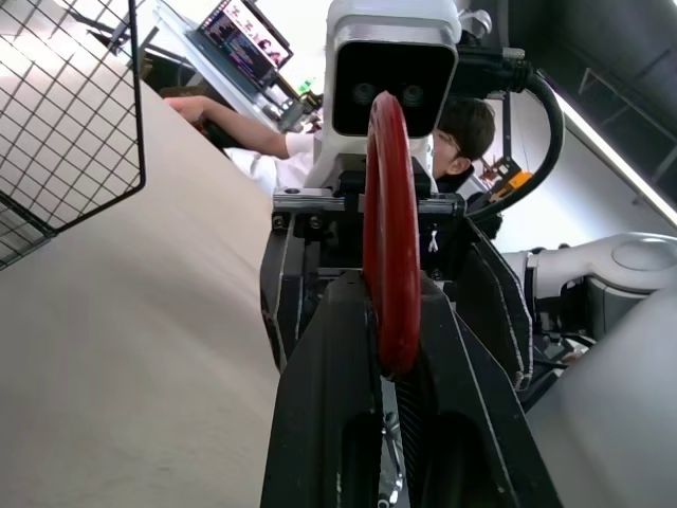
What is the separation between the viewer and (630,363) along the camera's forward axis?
28.1 cm

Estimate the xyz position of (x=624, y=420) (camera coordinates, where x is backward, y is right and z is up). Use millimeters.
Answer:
(-269, 187, -109)

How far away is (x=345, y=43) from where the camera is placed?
0.13 meters

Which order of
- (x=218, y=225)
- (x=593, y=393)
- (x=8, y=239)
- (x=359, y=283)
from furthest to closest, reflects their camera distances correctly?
(x=218, y=225) → (x=593, y=393) → (x=8, y=239) → (x=359, y=283)

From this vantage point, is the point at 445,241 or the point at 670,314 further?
the point at 670,314

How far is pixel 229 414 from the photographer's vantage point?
0.917ft

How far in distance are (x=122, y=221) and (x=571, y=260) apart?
13.91 inches

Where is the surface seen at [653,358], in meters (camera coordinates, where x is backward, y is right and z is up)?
(-0.275, 0.211, -0.070)

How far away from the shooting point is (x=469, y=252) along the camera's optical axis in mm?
148

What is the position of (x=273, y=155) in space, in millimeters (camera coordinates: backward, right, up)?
(-1164, -183, 279)

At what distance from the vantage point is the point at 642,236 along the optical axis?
30.5 centimetres

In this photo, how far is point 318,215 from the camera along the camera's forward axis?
159mm

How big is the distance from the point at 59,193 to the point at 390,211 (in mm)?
313

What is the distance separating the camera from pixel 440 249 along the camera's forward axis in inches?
5.95

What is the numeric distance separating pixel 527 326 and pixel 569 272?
226 millimetres

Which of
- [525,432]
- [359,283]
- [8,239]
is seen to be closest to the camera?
[525,432]

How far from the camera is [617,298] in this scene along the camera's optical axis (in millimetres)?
295

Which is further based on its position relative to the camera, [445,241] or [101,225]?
[101,225]

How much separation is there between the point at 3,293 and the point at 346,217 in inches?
7.44

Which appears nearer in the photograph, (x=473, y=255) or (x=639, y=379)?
(x=473, y=255)

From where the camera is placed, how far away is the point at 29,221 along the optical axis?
0.26 metres

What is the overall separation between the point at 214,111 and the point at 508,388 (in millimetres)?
1136

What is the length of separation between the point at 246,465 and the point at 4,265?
18.3 cm
